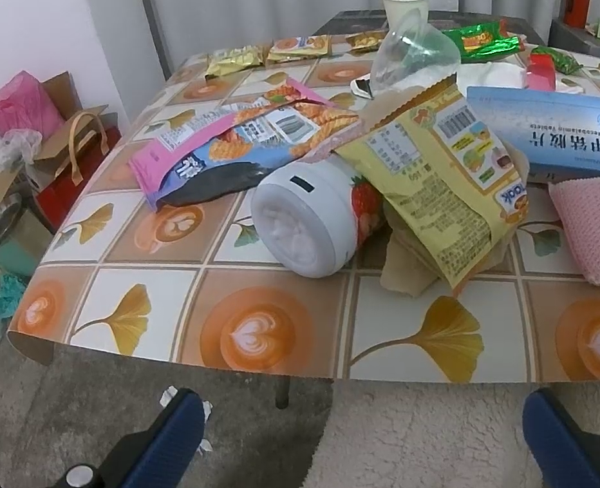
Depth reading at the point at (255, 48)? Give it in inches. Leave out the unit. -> 22.7
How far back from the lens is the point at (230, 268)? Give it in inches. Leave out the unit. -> 10.2
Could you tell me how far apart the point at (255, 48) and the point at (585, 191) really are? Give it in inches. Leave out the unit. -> 20.7
